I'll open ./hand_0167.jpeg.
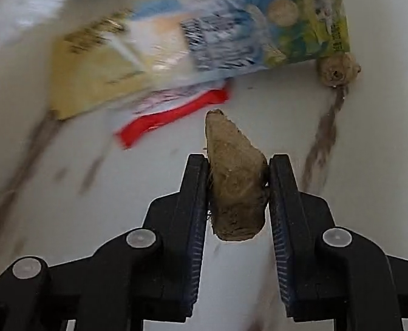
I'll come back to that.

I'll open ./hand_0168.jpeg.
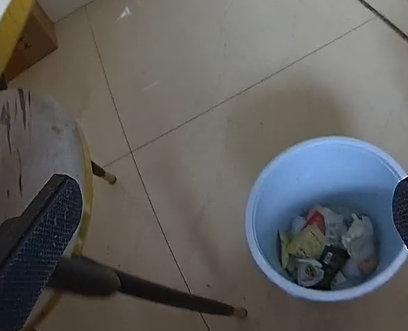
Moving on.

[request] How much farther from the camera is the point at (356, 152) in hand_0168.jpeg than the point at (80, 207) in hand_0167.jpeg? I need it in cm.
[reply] 31.6
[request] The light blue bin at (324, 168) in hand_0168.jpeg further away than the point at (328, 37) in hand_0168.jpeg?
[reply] No
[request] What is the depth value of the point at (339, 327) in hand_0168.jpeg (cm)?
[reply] 60.7
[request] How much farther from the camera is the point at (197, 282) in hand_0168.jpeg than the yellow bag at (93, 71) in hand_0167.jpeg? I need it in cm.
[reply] 48.9
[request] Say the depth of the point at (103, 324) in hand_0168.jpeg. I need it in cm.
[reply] 73.4
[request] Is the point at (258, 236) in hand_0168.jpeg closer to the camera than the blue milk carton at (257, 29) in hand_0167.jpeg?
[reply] No
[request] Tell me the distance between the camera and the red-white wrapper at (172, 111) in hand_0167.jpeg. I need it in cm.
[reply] 20.9
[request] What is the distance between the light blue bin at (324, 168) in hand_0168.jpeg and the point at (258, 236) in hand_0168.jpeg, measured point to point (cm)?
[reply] 15.4
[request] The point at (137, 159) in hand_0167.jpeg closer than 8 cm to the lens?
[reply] No
